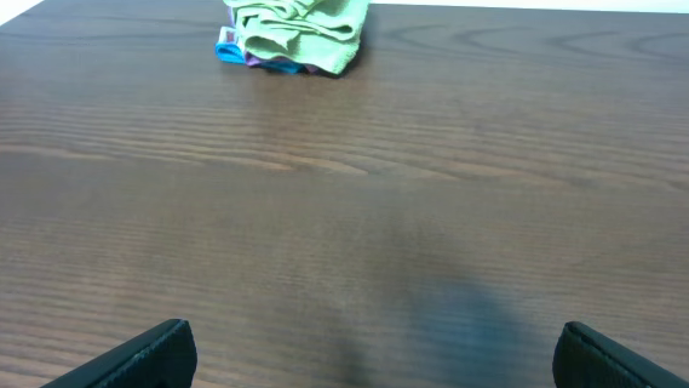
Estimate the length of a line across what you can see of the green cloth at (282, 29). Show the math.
Physical size ~ 12.2 cm
Endpoints: (236, 29), (361, 29)
Size in the image = 361 - 236 = 125 px
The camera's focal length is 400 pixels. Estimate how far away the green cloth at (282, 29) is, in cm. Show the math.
Depth = focal length * physical size / size in the image = 400 * 12.2 / 125 = 39.0 cm
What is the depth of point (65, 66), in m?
0.443
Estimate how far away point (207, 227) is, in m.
0.283
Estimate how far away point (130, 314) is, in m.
0.238
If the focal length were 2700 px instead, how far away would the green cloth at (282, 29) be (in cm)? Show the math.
Depth = focal length * physical size / size in the image = 2700 * 12.2 / 125 = 263.5 cm
